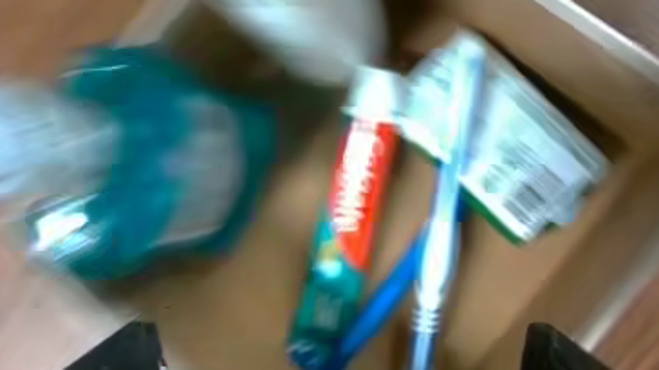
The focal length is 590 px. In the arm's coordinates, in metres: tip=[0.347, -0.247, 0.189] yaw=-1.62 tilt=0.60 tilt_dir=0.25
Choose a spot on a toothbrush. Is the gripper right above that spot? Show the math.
Toothbrush: pixel (437, 233)
Going straight down, the gripper lands at: (418, 263)
Offset right in the picture ≈ 0.009 m
Offset up in the picture ≈ 0.013 m
Picture right, in the arm's axes = (cos(yaw), sin(yaw)) = (cos(-1.62), sin(-1.62)) = (-0.049, -0.999)
Picture up, in the arm's axes = (-sin(yaw), cos(yaw)) = (0.999, -0.049)
Move = offset right × picture right + offset up × picture up = 0.009 × (-0.049, -0.999) + 0.013 × (0.999, -0.049) = (0.013, -0.010) m
New position = tip + move = (0.347, -0.247) + (0.013, -0.010) = (0.360, -0.257) m
Distance to move = √(0.013² + (-0.010)²) = 0.016 m
Lined up (within 0.02 m)? 0.016 < 0.02, so yes
